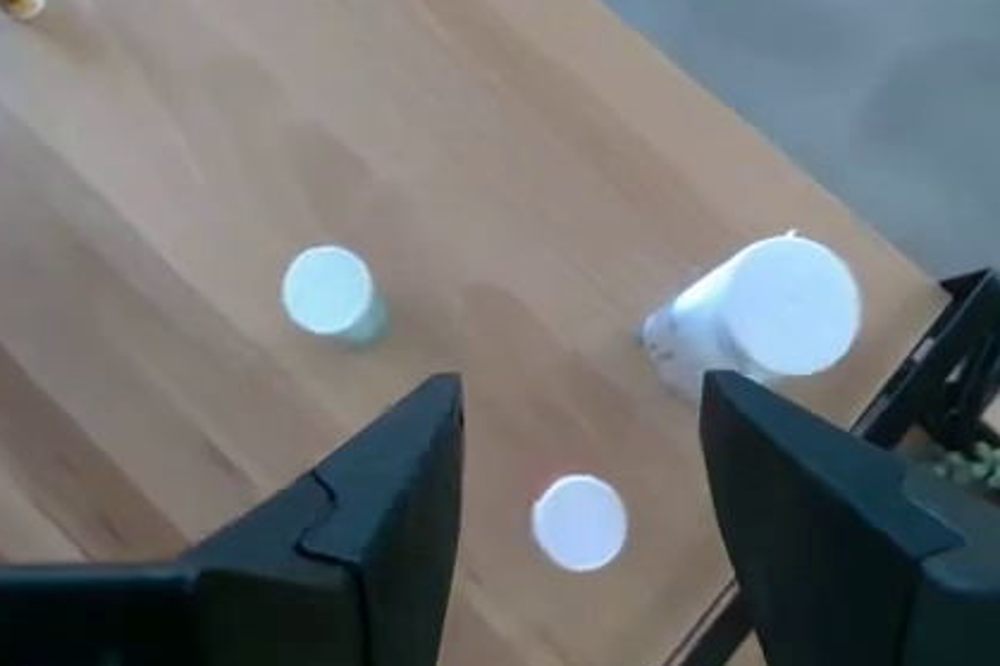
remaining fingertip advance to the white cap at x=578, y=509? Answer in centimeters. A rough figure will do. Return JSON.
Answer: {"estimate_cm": 9}
